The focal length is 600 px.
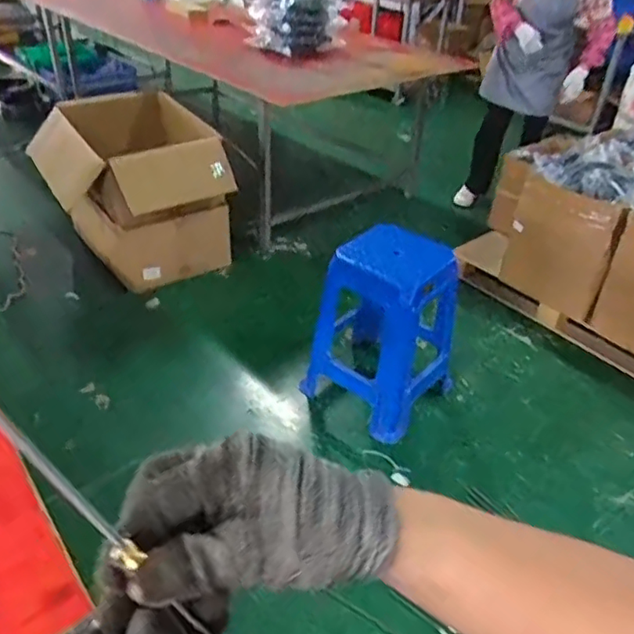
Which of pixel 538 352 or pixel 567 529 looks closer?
pixel 567 529

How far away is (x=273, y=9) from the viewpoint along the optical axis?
2.575m

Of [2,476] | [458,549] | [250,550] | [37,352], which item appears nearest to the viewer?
[250,550]

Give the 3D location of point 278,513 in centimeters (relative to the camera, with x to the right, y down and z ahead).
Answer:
(-1.6, 8.2, 25.4)

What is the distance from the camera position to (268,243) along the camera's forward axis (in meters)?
2.653

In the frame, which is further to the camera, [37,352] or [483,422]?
[37,352]

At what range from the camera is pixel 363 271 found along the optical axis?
1.733 m

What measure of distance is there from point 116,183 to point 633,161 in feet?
5.940

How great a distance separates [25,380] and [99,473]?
45.7 centimetres

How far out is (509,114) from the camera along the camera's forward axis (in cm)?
271.5

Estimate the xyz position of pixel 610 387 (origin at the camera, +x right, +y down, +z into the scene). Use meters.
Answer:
(1.024, 0.244, 2.107)

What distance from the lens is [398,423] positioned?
1.811m

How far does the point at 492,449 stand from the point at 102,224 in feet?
5.421

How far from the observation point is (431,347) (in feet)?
6.520

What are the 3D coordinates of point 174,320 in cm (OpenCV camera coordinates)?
(-56.8, 1.4, 240.4)

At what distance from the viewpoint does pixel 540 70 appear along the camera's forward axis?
2436 mm

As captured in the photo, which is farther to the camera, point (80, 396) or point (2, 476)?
point (80, 396)

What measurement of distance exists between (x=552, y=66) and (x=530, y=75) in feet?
0.433

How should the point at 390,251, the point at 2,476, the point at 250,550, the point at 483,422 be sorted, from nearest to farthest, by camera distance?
1. the point at 250,550
2. the point at 2,476
3. the point at 390,251
4. the point at 483,422

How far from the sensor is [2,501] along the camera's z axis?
805 mm

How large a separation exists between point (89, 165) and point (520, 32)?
5.690 ft

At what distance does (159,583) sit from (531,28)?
2.533 m

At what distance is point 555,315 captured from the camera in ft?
7.479
